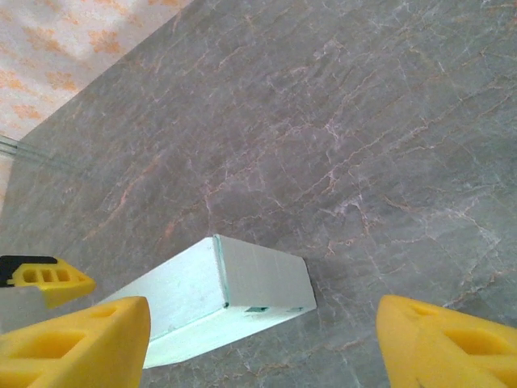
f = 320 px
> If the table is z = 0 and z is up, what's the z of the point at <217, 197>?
0.0 inches
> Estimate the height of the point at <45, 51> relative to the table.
3.3 inches
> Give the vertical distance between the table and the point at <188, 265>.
4.1 inches
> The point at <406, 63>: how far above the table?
0.0 inches
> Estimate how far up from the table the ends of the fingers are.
5.9 inches
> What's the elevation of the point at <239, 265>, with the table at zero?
3.5 inches
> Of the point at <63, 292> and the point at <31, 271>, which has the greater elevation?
The point at <31, 271>
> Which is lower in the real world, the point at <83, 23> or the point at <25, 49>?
The point at <83, 23>
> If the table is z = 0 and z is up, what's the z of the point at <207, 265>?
4.1 inches
